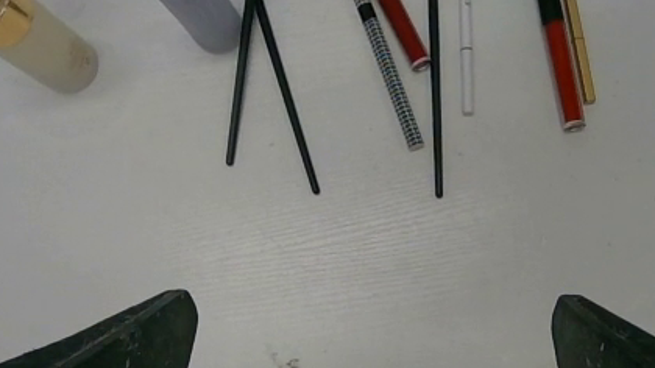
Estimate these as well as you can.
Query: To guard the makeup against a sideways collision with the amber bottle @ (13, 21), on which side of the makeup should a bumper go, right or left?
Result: Left
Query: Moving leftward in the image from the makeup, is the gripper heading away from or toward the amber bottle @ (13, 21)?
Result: Toward
